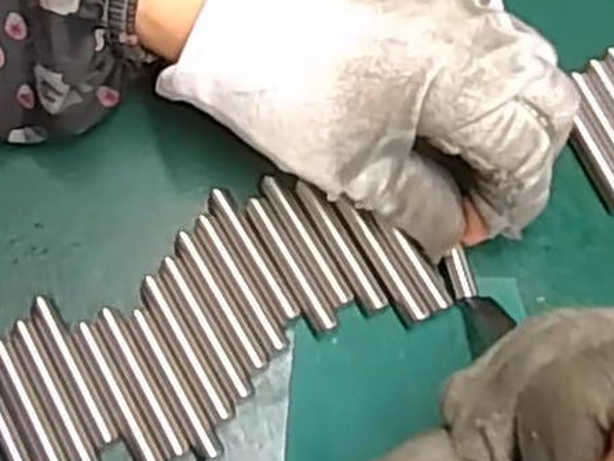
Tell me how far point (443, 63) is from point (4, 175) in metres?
0.147

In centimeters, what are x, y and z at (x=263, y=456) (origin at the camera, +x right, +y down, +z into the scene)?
(-1.3, 6.4, 26.8)

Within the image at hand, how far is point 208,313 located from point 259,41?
3.33 inches

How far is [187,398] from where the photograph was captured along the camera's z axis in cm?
26.6

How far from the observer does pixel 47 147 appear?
29.7cm

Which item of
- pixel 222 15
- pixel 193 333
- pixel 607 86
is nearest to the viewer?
pixel 222 15

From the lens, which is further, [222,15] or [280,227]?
[280,227]

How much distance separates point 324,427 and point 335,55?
107 millimetres

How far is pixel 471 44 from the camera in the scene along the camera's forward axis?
0.250m

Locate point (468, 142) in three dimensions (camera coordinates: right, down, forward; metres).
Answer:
(0.043, -0.024, 0.250)

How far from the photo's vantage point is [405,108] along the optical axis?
24.3 centimetres

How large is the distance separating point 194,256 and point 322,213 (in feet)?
0.137

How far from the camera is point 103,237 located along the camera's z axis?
0.287m

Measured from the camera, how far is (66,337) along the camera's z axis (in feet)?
0.885

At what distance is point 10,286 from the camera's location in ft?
0.915

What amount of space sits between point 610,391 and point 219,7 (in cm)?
13.5

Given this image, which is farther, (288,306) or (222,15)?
(288,306)

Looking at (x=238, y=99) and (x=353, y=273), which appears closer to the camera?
(x=238, y=99)

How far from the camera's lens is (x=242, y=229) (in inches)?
11.13

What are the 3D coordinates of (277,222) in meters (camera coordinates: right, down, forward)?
(-0.009, -0.003, 0.284)

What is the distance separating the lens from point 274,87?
0.245 metres

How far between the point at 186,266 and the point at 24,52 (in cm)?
8.0

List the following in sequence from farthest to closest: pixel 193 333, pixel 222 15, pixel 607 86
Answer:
pixel 607 86 → pixel 193 333 → pixel 222 15
